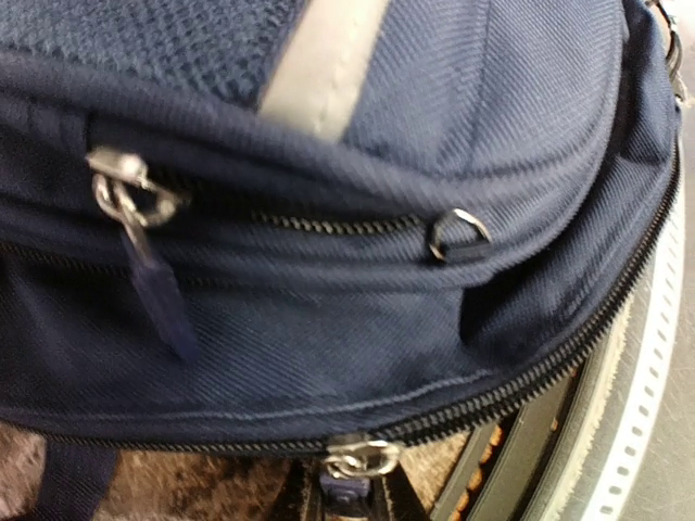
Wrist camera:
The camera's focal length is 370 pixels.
Operator: distance from camera to the surface at 367,73? Use a full sentence.
Robot: The surface at 367,73 has a depth from the camera of 1.5 inches.
Operator: From where the camera is, is the surface at 502,495 the more distant one compared to the surface at 358,459?
Robot: yes
Operator: The surface at 588,397: how much farther than the surface at 558,232? Use a full sentence.
Robot: How much farther the surface at 588,397 is than the surface at 558,232 from the camera: 2.3 inches.
Operator: What's the depth to the surface at 593,449? Use a full sentence.
Robot: The camera is separated from the surface at 593,449 by 4.9 inches.
Operator: From this vantage point, how far off is the surface at 417,461? Use a full sentence.
Robot: The estimated depth of the surface at 417,461 from the camera is 4.2 inches.
Operator: Using depth, how far is the surface at 502,495 from the surface at 358,459? Use a full sentence.
Robot: Taking depth into account, the surface at 502,495 and the surface at 358,459 are 3.7 inches apart.
